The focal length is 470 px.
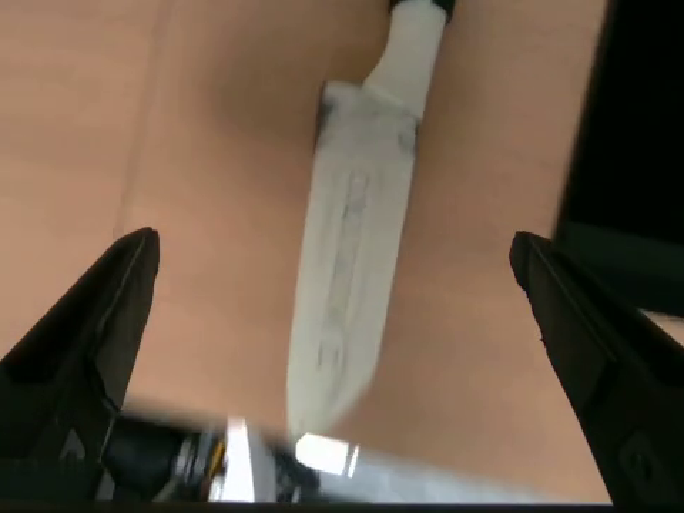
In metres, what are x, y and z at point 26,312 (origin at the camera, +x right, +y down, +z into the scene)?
(-0.155, 0.028, 0.217)

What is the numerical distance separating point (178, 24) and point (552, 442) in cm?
25.3

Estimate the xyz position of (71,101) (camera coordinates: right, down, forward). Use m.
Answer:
(-0.125, -0.072, 0.205)

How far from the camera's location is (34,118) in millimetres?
206

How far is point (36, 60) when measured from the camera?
0.666 ft

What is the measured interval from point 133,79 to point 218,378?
144 millimetres

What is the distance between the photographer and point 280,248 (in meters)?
0.213

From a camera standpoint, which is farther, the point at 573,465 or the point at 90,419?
the point at 573,465

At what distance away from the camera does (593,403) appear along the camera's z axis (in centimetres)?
9.2

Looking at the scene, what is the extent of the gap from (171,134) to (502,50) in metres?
0.149

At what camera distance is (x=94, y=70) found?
0.669 feet

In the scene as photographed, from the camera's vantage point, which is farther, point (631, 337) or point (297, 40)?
point (297, 40)

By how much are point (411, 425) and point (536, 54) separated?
0.173m

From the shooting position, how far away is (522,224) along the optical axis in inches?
8.29

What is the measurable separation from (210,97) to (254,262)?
0.077m

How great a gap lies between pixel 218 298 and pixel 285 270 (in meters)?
0.035

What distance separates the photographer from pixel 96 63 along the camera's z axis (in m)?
0.203

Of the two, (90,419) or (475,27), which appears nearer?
(90,419)

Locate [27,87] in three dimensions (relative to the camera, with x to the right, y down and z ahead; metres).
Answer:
(-0.146, -0.079, 0.204)

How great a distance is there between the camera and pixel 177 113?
0.206 m

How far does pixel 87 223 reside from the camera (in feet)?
0.695
